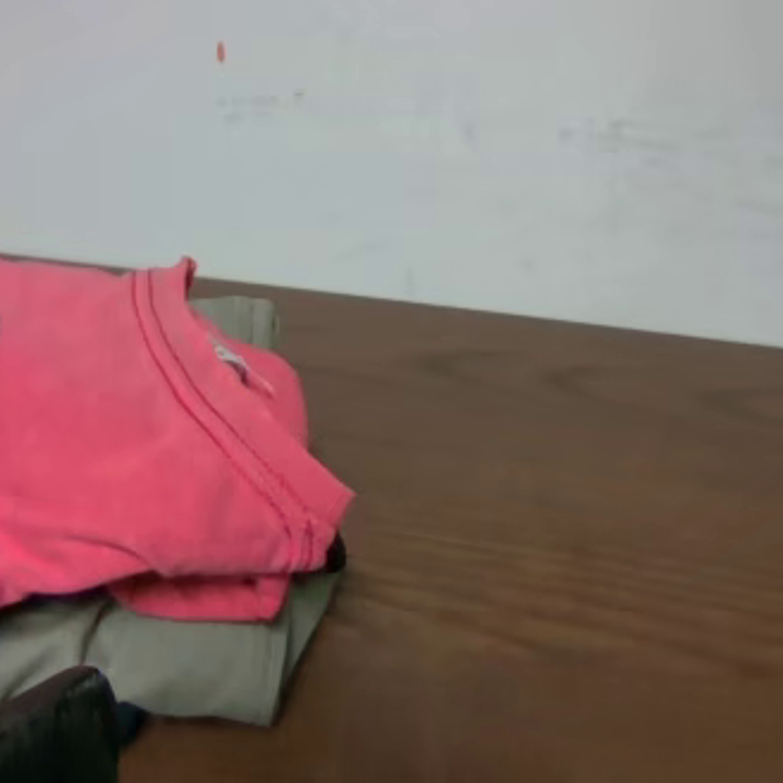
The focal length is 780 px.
Please determine whether the cloth seen at (5,438) exceeds 0.1m in straight-line distance from the gripper's fingertips.
Answer: Yes.
To get the cloth seen at (5,438) over to the garment seen at (185,669), would it have to go right or left in the image?
Answer: Right.
In this photo, which way must the cloth seen at (5,438) travel vertically to reach the garment seen at (185,669): up or down?
Answer: Down.
